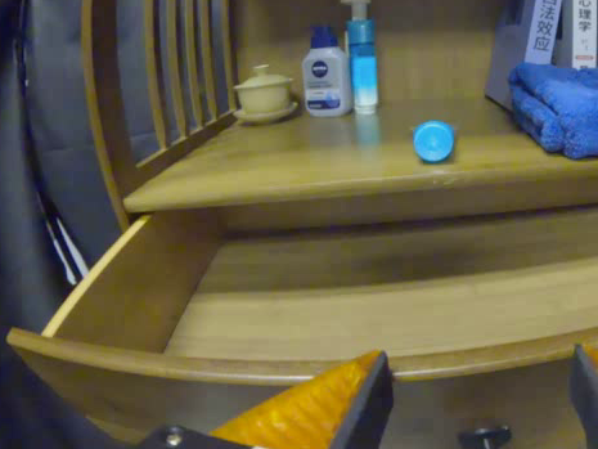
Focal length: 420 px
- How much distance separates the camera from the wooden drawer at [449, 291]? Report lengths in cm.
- 33.7 centimetres
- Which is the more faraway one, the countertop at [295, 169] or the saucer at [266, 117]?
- The saucer
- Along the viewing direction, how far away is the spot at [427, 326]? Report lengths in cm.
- 30.5 centimetres
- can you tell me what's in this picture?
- an open, empty wooden drawer sits below a wooden surface holding a lidded cup on a saucer, a couple of bottles, a round blue object, a blue cloth and some books, with orange gripper fingers at the bottom edge.
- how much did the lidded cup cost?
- i can't tell its price from a photo.
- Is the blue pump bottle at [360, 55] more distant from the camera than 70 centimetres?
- No
